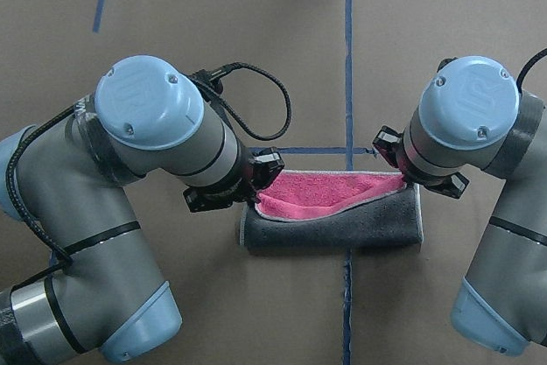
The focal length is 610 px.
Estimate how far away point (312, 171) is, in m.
0.885
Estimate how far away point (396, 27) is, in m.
0.980
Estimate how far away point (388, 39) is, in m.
0.972
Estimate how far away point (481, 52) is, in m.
0.965
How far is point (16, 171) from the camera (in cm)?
51.2
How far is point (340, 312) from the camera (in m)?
0.810
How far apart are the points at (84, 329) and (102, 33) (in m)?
0.619
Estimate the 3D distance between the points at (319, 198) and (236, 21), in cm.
34.1
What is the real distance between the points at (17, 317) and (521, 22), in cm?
82.3
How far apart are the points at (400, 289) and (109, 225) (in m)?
0.408
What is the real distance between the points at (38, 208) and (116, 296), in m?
0.101
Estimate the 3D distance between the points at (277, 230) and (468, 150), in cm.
36.1
